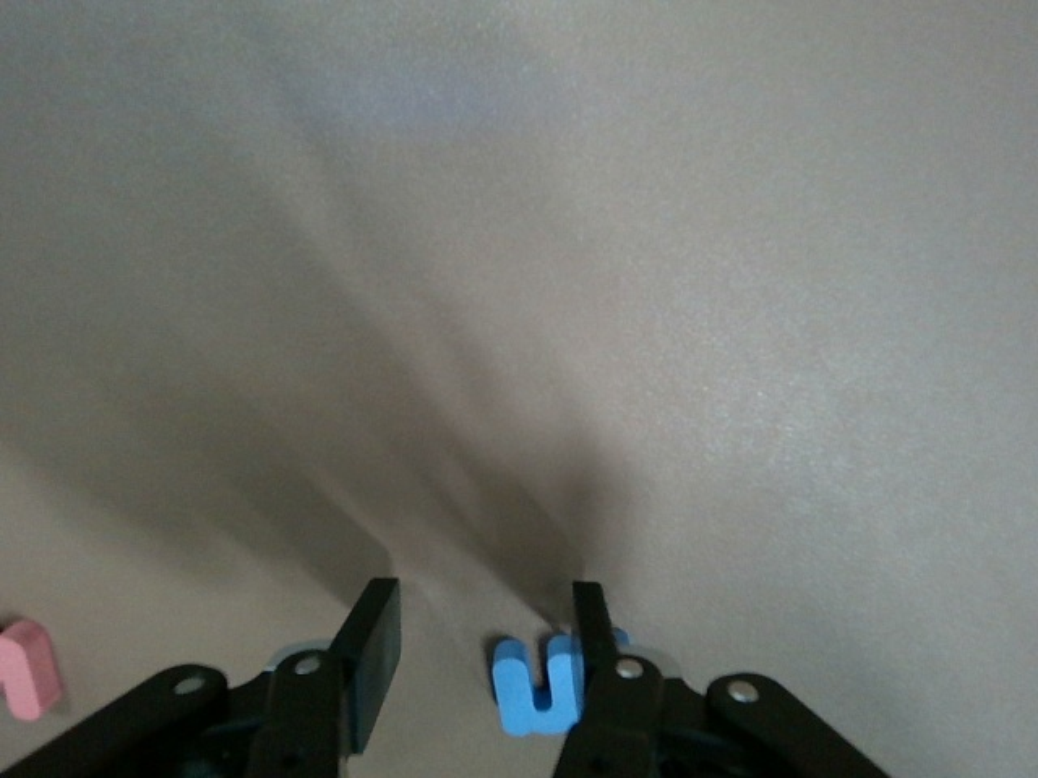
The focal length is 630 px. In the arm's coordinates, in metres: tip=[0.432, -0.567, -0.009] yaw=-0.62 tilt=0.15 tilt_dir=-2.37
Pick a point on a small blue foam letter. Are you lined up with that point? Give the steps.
Small blue foam letter: pixel (514, 701)
Going straight down, the gripper lands at: (484, 632)
Error right in the image ≈ 0.008 m
Error up in the image ≈ -0.014 m
Image right, in the arm's axes = (cos(yaw), sin(yaw)) = (cos(-0.62), sin(-0.62)) = (0.814, -0.581)
Image up, in the arm's axes = (-sin(yaw), cos(yaw)) = (0.581, 0.814)
Move = error right × image right + error up × image up = 0.008 × (0.814, -0.581) + (-0.014) × (0.581, 0.814) = (-0.002, -0.016) m
Target = tip + move = (0.432, -0.567) + (-0.002, -0.016) = (0.430, -0.583) m
Length of the move = √((-0.002)² + (-0.016)²) = 0.016 m
Lined up (within 0.02 m)? 0.016 < 0.02, so yes
